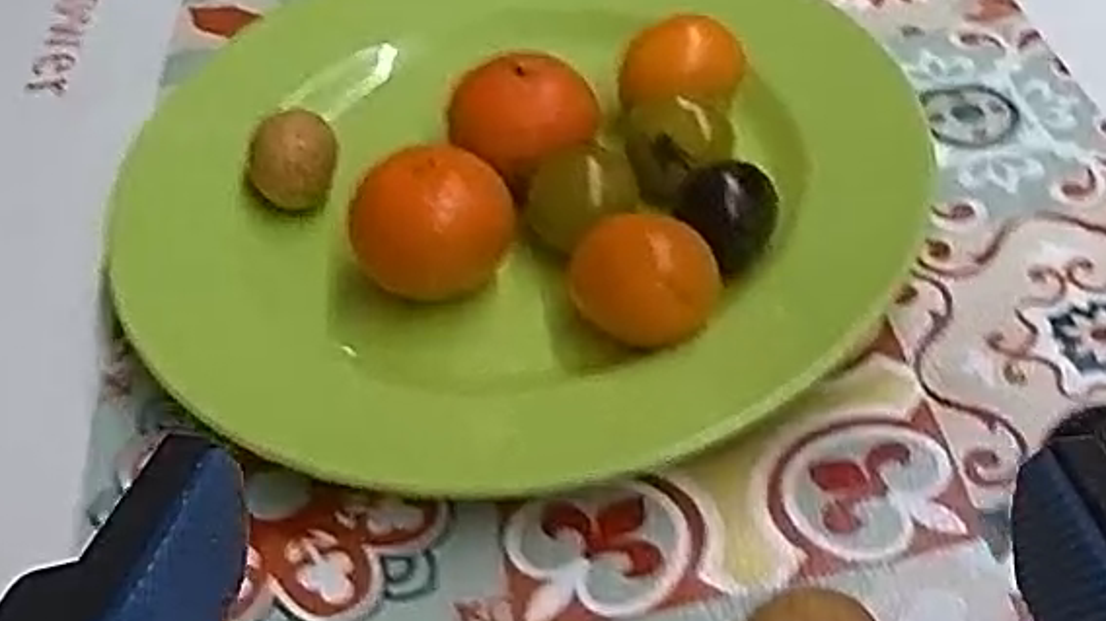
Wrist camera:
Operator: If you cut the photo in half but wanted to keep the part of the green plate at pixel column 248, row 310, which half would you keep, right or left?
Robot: left
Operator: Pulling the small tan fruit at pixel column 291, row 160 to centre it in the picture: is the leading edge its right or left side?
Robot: right
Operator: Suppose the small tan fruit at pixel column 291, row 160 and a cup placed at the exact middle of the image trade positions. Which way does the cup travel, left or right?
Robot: left
